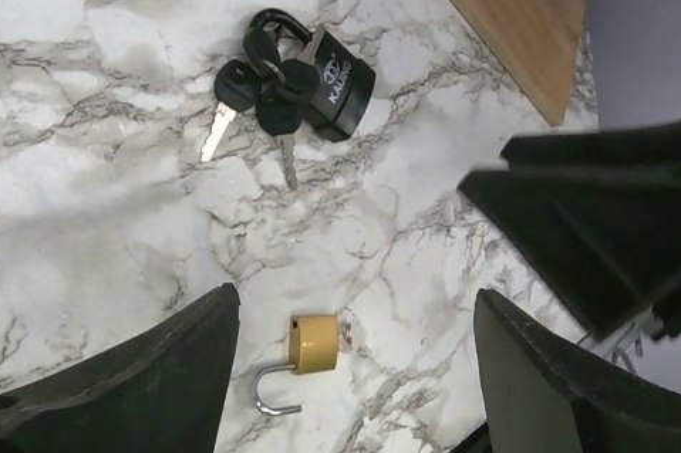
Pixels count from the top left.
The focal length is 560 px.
State the lateral offset of the small key at 239,84 with respect to the gripper tips. Round it. Use a full sentence. Answer: The sideways correction needed to align the end effector with the small key at 239,84 is 8 centimetres to the left.
remaining fingertip advance to the small key at 239,84? Round it. Use a full sentence. Answer: In the pointing direction, the distance still to close between the jaws and the small key at 239,84 is 19 centimetres.
